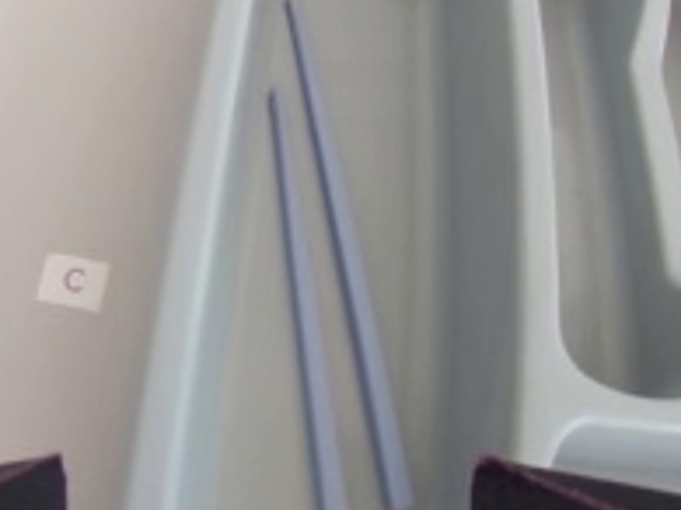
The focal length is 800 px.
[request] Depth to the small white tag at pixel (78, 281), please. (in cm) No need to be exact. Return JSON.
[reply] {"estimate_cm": 21}
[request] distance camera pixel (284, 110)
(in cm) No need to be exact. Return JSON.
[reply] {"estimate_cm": 25}
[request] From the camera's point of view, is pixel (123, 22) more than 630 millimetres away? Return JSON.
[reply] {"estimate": false}
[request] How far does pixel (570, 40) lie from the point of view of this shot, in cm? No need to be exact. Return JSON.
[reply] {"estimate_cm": 30}
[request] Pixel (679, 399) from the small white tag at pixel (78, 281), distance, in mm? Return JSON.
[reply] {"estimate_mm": 165}
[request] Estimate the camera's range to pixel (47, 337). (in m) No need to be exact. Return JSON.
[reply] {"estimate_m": 0.20}
